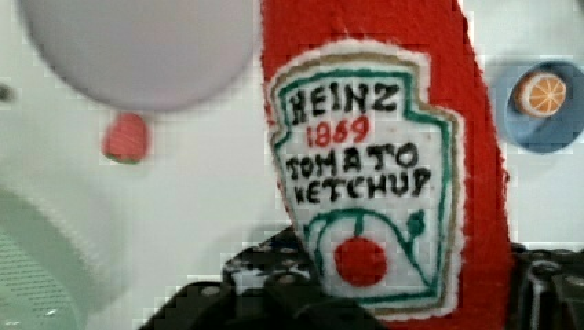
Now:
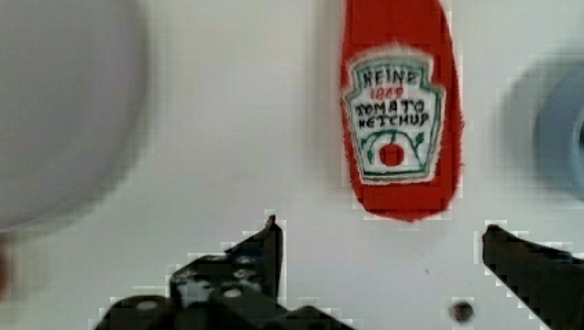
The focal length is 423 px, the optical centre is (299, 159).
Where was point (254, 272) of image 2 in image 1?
on the gripper
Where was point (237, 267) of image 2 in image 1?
on the gripper
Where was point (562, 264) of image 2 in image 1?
on the gripper
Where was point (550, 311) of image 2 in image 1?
on the gripper
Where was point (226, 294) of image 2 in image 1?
on the gripper
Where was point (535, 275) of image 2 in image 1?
on the gripper
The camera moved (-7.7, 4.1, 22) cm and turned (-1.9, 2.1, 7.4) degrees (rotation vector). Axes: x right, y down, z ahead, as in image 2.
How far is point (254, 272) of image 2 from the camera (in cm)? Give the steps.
In image 1: it moves with the camera, so can't triangulate
Depth by eye ≈ 11.5 cm
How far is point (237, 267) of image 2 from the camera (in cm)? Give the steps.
In image 1: it moves with the camera, so can't triangulate
Depth by eye ≈ 12.1 cm
